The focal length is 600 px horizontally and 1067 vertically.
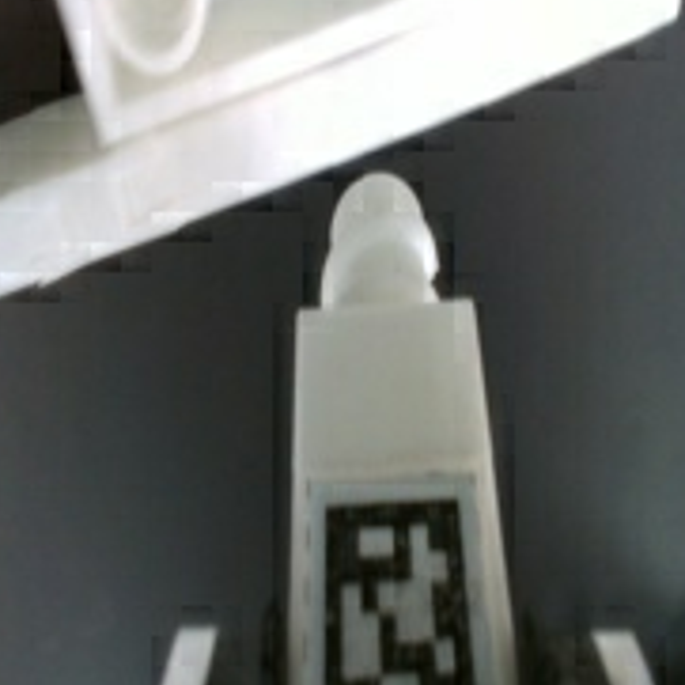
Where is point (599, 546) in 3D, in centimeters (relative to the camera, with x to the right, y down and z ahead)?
(15.8, 7.0, 36.0)

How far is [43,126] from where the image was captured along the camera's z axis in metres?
0.218

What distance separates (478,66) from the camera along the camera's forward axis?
0.646 ft

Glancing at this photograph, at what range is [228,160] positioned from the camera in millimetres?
203

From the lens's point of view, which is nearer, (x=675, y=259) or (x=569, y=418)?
(x=675, y=259)

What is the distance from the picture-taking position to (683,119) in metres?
0.245

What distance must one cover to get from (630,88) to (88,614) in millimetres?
315

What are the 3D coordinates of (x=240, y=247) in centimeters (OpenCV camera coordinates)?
(-4.3, -2.2, 25.3)

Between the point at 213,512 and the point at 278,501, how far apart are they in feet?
0.111

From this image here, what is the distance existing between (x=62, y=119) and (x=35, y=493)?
0.132m

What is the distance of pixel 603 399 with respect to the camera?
1.011 feet

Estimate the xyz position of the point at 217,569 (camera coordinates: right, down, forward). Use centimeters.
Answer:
(-7.0, 7.2, 33.9)

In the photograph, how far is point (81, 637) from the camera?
35.4 centimetres

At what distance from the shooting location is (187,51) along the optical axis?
0.187m

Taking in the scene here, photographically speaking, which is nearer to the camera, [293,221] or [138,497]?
[293,221]

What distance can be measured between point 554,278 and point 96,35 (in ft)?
0.646

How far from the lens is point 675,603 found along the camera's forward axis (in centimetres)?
39.4

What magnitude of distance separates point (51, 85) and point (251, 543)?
16.8 cm

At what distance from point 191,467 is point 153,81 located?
0.139m

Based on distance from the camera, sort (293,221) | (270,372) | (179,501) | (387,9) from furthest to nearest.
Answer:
(179,501) > (270,372) > (293,221) > (387,9)

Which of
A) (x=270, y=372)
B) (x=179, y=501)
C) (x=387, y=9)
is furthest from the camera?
(x=179, y=501)

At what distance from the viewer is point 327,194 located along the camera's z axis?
0.807ft
